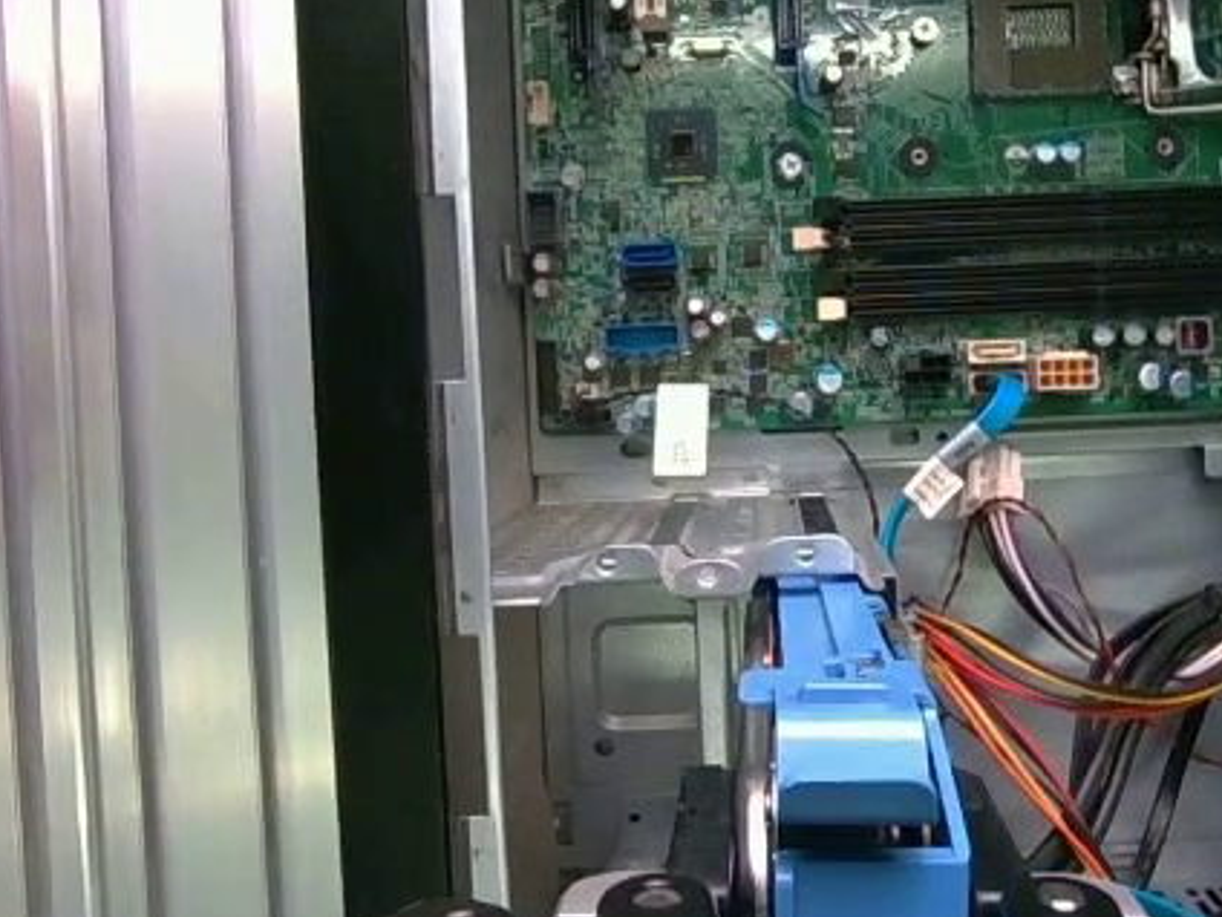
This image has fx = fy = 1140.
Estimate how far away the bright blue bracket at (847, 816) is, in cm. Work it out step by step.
Real span ~ 2.0 cm
Edge pixels: (778, 824), (961, 805)
Span in pixels = sqrt((961 - 778)**2 + (824 - 805)**2) = 184 px
Distance = focal length * real span / span in pixels = 1140 * 2.0 / 184 = 12.4 cm
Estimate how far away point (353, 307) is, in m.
0.19
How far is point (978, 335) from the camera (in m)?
0.35
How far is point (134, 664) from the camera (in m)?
0.37
